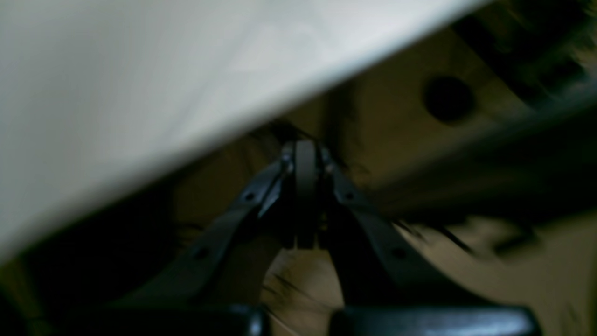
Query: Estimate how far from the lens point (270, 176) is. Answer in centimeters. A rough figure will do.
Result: Its depth is about 10 centimeters.
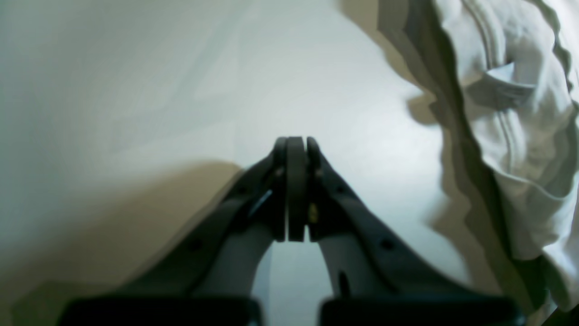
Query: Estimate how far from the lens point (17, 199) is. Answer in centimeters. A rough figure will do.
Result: Its depth is about 11 centimeters.
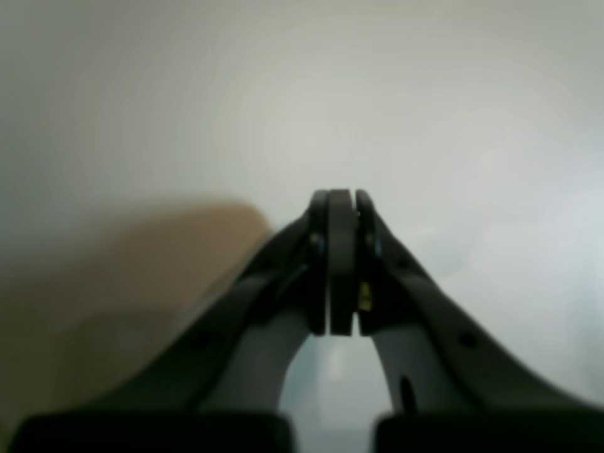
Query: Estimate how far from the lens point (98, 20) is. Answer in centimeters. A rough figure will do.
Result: Its depth is about 17 centimeters.
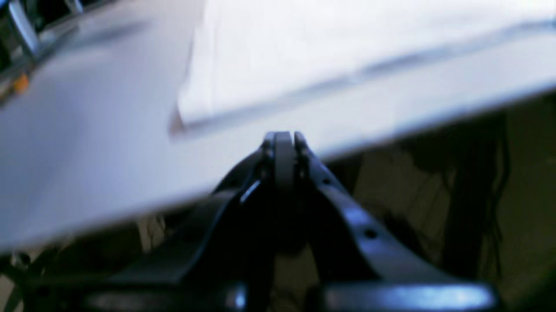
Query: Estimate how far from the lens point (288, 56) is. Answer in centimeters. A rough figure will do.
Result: Its depth is about 27 centimeters.
